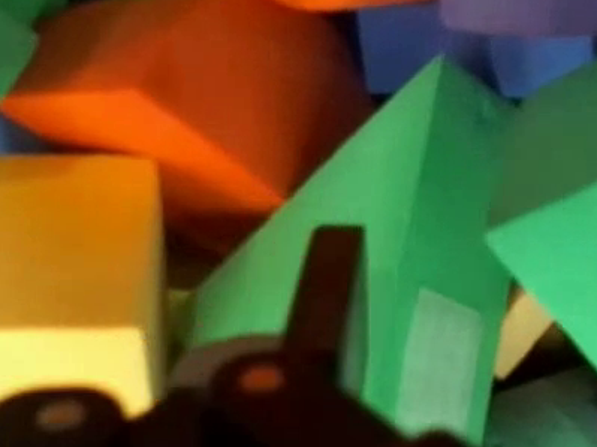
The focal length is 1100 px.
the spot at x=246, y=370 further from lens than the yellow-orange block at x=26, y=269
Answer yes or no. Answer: No.
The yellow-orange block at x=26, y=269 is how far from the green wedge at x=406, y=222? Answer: 6.8 cm.
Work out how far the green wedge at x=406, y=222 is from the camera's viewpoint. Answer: 19.8 cm.
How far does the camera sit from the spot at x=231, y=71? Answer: 21.5 cm.
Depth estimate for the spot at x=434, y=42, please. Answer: 22.1 cm.
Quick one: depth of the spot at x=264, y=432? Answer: 10.7 cm.
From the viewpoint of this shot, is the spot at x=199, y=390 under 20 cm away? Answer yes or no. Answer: Yes.
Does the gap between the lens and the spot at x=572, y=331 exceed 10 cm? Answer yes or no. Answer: Yes.
